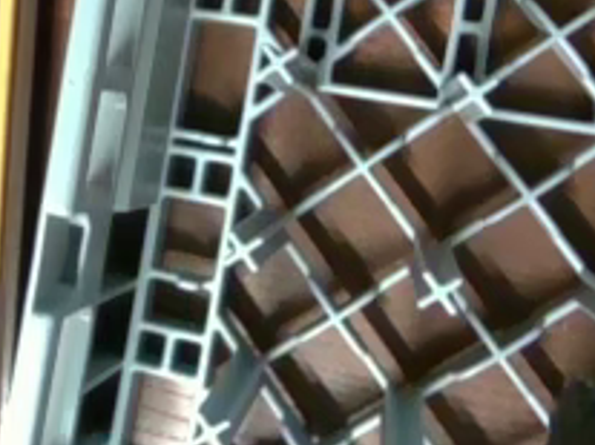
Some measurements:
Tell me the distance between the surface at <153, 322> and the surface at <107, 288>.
Roughly 3.4 cm.
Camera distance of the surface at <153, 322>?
Roughly 35.2 cm.
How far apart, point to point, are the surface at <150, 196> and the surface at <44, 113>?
Roughly 6.0 cm.
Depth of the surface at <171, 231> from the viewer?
Roughly 35.5 cm.
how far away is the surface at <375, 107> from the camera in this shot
Roughly 34.4 cm.
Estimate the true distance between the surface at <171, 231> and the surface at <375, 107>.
Roughly 8.7 cm.
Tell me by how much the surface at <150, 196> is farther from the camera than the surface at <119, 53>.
Roughly 5.4 cm.
